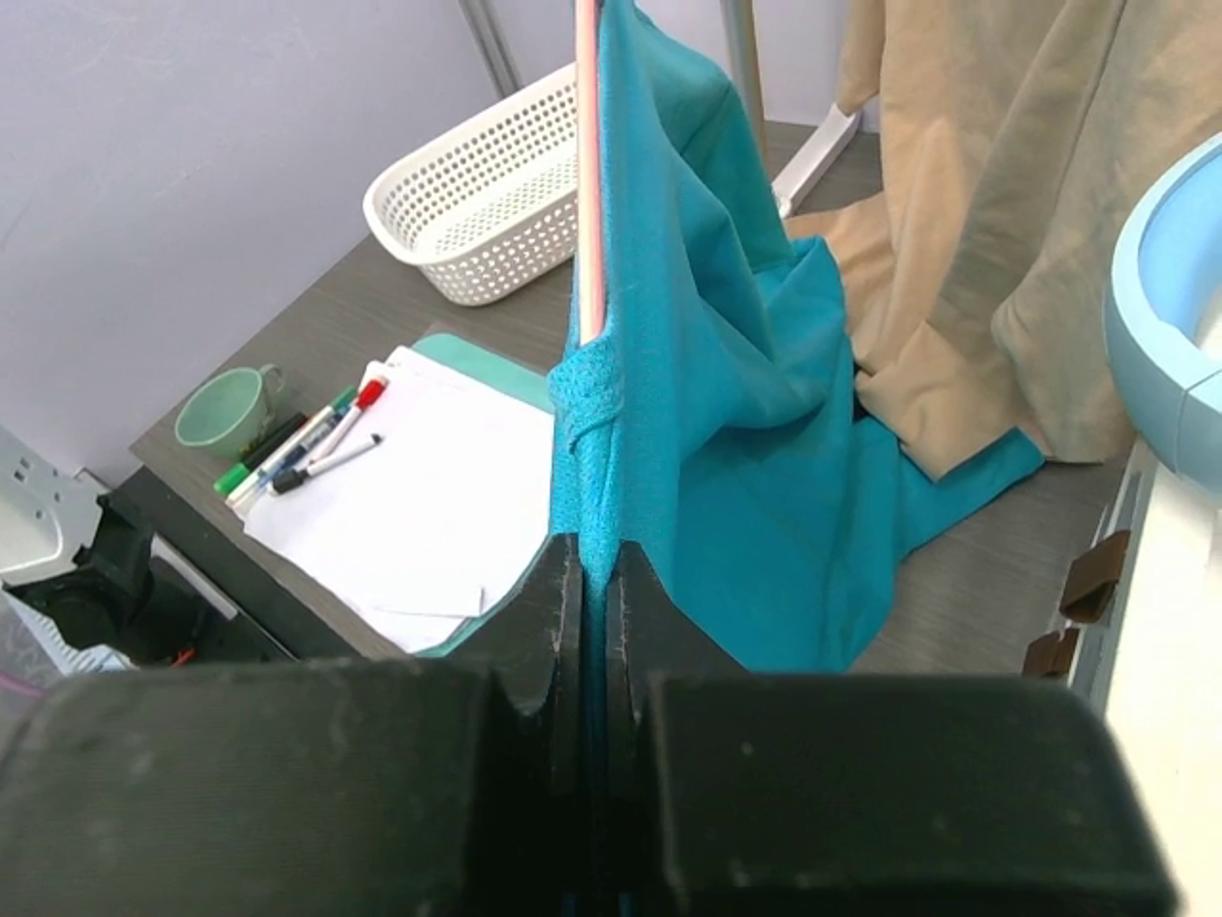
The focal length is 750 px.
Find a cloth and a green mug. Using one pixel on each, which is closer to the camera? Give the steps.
Cloth: at (1033, 113), depth ≈ 34.2 cm
Green mug: at (226, 415), depth ≈ 72.5 cm
Comparison: 34.2 < 72.5
Closer: cloth
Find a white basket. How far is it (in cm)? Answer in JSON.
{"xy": [478, 209], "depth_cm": 89.1}
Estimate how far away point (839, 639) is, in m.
0.439
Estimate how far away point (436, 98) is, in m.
0.977
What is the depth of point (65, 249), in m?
0.721
